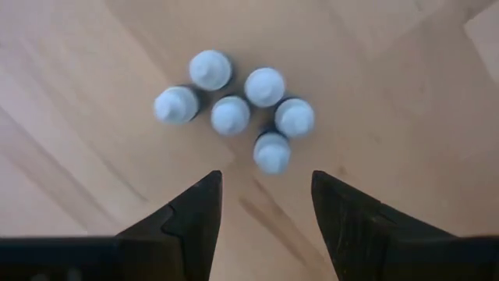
**Question:** Teleop here, how wide is the tiny white-capped bottle at pixel (266, 83) so I can set the jaws? Reply in plain English.
**Answer:** Best guess: 1.7 centimeters.

